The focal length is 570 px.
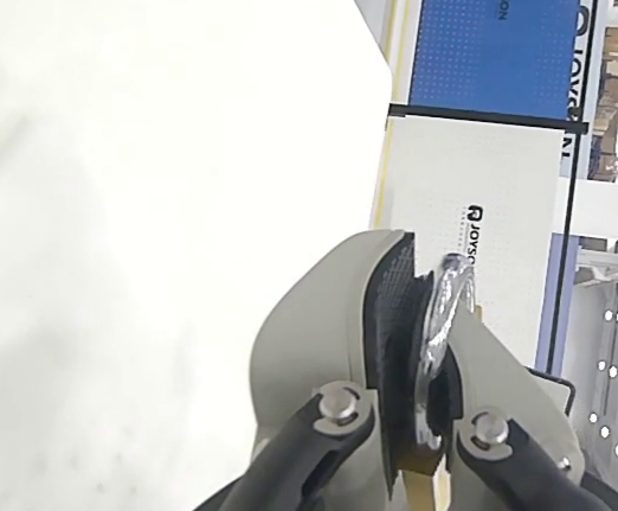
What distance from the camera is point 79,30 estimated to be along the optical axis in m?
0.254

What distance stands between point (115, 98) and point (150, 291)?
0.101m

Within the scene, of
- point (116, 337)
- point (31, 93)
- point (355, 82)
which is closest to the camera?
point (31, 93)

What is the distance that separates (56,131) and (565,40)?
11.579ft

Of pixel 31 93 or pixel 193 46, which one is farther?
pixel 193 46

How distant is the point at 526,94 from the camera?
3.217 meters

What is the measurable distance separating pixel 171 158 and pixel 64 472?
0.164 metres

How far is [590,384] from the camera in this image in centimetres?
718.7

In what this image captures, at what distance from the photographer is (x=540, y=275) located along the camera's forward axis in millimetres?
3124

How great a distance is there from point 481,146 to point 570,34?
832 mm

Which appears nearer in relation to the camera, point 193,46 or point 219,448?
point 193,46

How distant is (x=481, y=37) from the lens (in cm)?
331.8

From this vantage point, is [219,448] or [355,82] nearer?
[219,448]

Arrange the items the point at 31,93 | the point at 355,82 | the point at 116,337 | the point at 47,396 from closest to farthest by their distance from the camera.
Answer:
the point at 31,93
the point at 47,396
the point at 116,337
the point at 355,82

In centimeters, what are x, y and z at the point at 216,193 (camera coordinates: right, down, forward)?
(-5.7, -3.8, 37.7)

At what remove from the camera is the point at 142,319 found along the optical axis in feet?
1.060

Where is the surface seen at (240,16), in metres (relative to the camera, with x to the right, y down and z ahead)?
(-0.041, -0.146, 0.369)

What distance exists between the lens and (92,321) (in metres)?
0.289

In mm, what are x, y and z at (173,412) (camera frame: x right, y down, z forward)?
(-83, 97, 366)

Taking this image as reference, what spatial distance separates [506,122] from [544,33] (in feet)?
1.866

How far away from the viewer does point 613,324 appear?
7115 mm

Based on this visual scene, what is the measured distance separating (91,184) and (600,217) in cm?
706.4

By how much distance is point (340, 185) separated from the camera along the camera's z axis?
61.0 cm
